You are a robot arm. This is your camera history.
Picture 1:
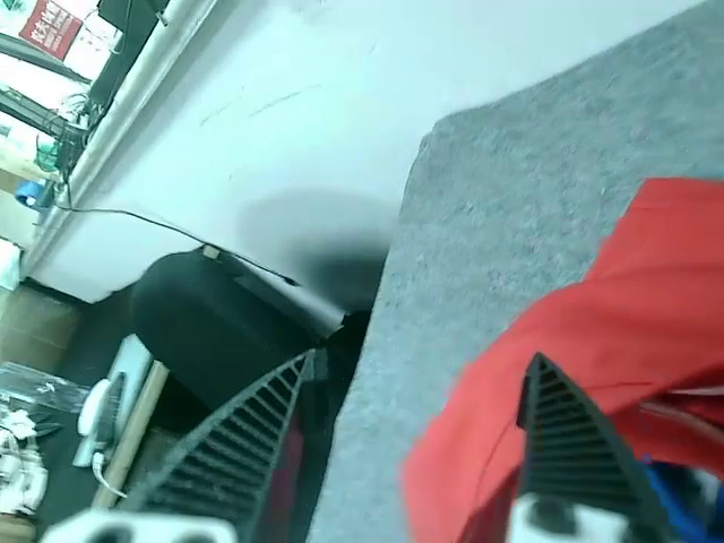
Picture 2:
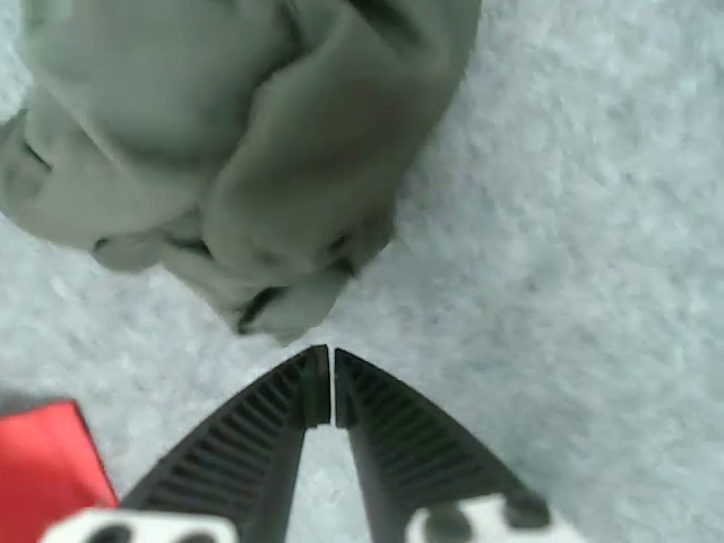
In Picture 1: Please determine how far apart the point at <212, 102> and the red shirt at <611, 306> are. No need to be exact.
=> ~54 cm
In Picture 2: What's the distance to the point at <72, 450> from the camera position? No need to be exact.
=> It's about 21 cm away.
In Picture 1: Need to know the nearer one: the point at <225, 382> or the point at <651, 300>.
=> Going with the point at <651, 300>.
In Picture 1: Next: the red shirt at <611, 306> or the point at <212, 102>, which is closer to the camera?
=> It's the red shirt at <611, 306>.
